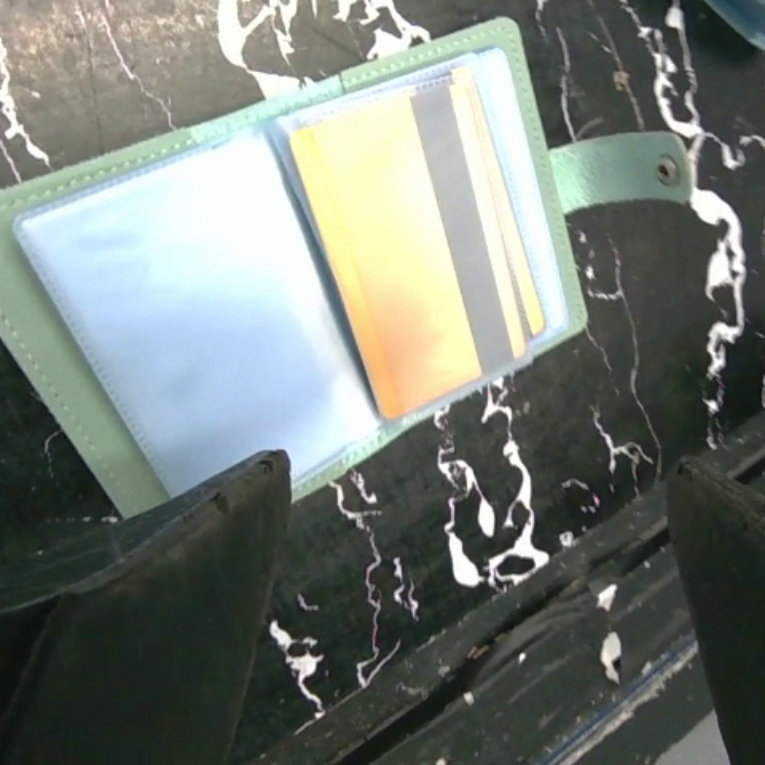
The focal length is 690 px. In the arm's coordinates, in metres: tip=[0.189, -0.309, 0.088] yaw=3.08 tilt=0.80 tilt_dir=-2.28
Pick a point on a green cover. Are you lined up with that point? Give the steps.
Green cover: pixel (609, 166)
Spot straight below the gripper: (358, 398)
Gap right in the picture ≈ 0.088 m
Gap up in the picture ≈ 0.068 m
Picture right, in the arm's axes = (cos(yaw), sin(yaw)) = (cos(3.08), sin(3.08)) = (-0.998, 0.062)
Picture up, in the arm's axes = (-sin(yaw), cos(yaw)) = (-0.062, -0.998)
Move = gap right × picture right + gap up × picture up = 0.088 × (-0.998, 0.062) + 0.068 × (-0.062, -0.998) = (-0.092, -0.062) m
Target = tip + move = (0.189, -0.309) + (-0.092, -0.062) = (0.097, -0.371) m
Length of the move = √((-0.092)² + (-0.062)²) = 0.111 m
Lined up (within 0.02 m)? 0.111 ≥ 0.02, so no
